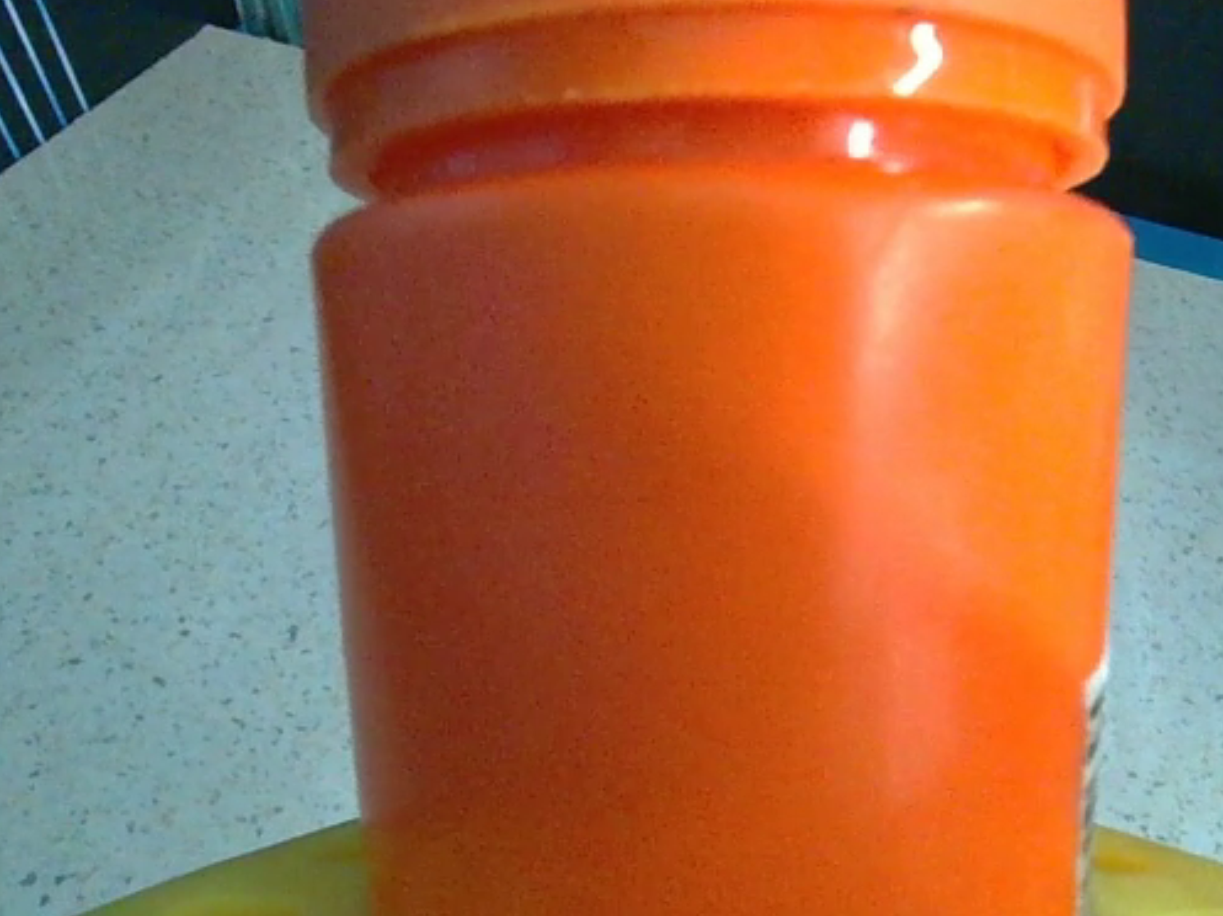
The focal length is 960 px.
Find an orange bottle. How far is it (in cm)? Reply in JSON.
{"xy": [724, 301], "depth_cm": 4.6}
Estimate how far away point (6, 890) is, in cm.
29.3
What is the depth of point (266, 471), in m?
0.405
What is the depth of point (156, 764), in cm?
32.2
